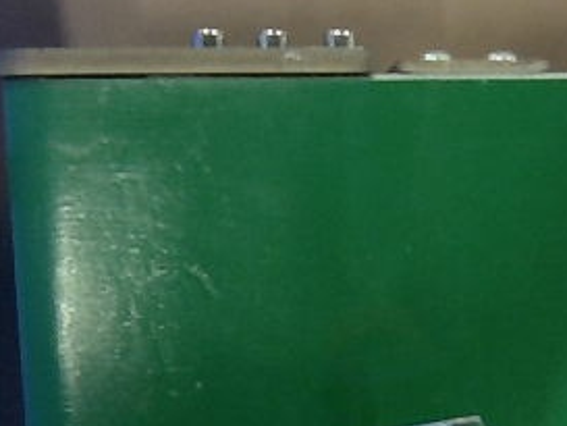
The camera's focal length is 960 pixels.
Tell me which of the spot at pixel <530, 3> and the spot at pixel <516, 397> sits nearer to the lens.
the spot at pixel <516, 397>
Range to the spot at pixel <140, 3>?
28 centimeters
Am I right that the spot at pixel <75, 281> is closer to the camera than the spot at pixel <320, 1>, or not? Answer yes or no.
yes
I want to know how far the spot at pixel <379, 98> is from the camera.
20 centimeters
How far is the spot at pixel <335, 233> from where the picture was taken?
21 centimeters
